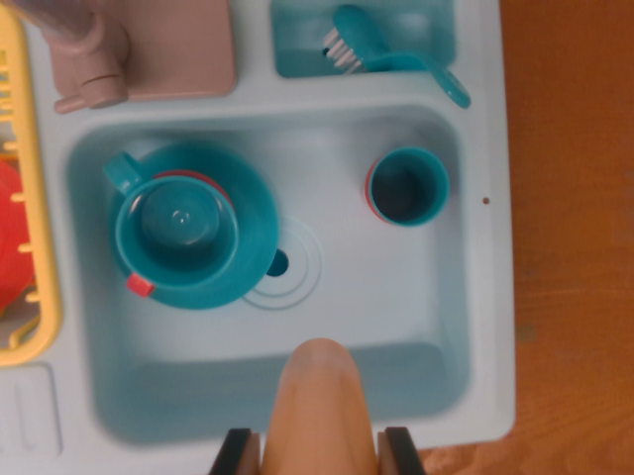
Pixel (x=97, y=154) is 0.064 meters above the tabletop.
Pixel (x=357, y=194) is 0.033 meters above the tabletop.
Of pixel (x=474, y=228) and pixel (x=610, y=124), pixel (x=610, y=124) is lower.
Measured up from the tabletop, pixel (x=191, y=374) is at 0.037 meters.
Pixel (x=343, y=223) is 0.033 meters above the tabletop.
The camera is 0.405 meters above the tabletop.
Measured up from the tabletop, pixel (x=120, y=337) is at 0.049 meters.
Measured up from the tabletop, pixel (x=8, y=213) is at 0.051 meters.
